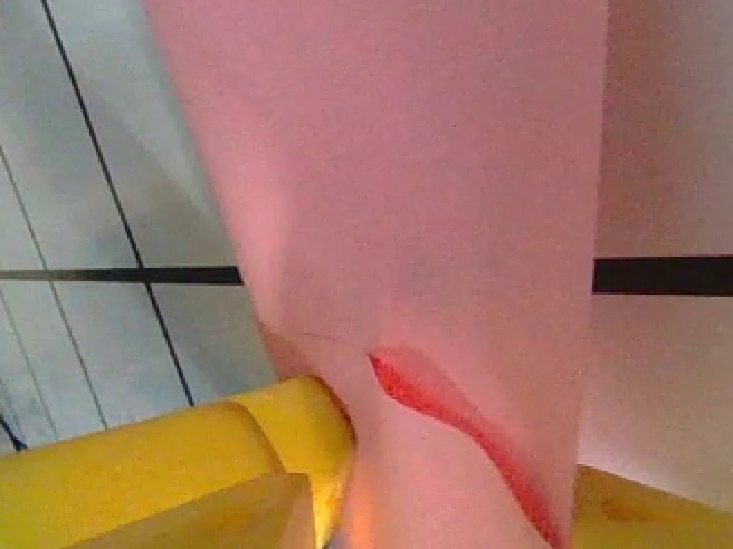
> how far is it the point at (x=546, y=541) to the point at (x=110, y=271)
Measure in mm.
About 176 millimetres.
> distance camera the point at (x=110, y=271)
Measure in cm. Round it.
About 24 centimetres.
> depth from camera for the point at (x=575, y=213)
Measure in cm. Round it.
About 9 centimetres.
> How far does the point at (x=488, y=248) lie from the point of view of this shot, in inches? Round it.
About 4 inches.
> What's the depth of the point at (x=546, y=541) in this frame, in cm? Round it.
About 9 centimetres.
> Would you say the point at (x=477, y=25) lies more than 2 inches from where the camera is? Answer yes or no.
Yes.
